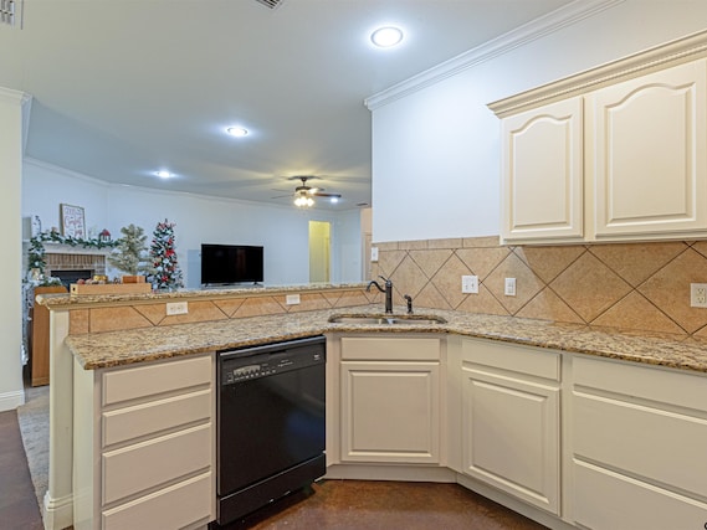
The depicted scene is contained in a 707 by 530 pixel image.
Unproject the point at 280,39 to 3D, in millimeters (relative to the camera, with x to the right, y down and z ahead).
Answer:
(-441, -1355, 2351)

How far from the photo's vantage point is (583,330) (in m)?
1.95

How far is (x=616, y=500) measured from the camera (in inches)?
60.4

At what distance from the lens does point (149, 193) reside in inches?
261

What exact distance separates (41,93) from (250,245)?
16.8 ft

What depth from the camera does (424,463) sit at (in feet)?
6.96

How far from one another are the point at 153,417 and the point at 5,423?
2364 millimetres

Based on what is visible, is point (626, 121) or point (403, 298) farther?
point (403, 298)

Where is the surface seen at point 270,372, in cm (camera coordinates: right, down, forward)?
(-39, 51, 184)

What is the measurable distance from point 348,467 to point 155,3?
2.70 metres

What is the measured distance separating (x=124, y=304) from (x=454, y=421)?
1.83m

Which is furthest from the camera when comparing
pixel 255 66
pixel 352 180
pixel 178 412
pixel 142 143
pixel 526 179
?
pixel 352 180

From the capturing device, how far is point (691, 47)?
1.57 meters

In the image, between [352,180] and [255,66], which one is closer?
[255,66]

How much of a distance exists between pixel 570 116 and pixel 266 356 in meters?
1.85

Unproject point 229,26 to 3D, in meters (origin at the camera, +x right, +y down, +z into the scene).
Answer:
(-0.71, -1.35, 2.22)

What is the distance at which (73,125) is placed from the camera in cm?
372

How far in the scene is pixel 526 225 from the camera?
6.80ft

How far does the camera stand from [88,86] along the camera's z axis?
9.57ft

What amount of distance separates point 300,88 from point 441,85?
3.49 ft

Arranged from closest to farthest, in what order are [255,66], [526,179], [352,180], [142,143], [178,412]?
[178,412]
[526,179]
[255,66]
[142,143]
[352,180]

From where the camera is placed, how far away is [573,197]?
1900 millimetres

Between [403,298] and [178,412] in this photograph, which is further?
[403,298]
